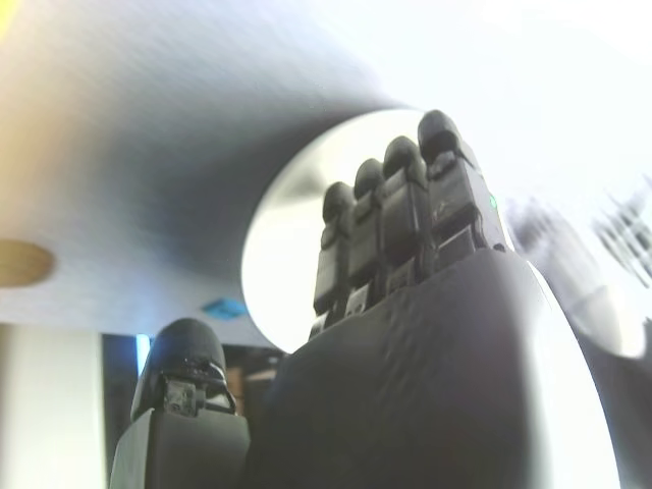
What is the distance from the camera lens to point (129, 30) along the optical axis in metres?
0.117

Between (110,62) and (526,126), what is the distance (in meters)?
0.268

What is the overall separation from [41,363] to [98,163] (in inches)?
19.35

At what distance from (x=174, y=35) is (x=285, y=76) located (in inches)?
1.88

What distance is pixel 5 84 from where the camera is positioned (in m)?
0.116

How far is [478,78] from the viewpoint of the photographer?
0.657ft

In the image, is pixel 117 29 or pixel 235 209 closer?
pixel 117 29

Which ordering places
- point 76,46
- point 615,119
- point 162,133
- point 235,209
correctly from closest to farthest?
1. point 76,46
2. point 162,133
3. point 235,209
4. point 615,119

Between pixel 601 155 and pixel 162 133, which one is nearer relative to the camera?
pixel 162 133

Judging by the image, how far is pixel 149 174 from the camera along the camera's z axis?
17.5 cm

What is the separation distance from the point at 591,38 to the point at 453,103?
9.6 cm

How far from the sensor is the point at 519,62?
0.202 meters

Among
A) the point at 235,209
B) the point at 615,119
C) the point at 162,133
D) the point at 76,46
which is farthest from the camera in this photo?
the point at 615,119

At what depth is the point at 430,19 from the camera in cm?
15.7

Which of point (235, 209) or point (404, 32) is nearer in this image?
point (404, 32)

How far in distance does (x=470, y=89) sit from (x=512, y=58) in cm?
2.8

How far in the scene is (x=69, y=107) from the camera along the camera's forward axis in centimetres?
13.1

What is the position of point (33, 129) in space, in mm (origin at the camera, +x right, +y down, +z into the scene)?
(-129, -53, 133)

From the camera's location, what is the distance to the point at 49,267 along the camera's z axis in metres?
0.203

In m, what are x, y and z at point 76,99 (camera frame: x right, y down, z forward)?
(-0.107, -0.064, 0.130)

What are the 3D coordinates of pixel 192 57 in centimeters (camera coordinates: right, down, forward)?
(-6.3, -8.1, 13.3)

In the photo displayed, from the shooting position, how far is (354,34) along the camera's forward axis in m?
0.150

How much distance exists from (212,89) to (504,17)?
0.495ft
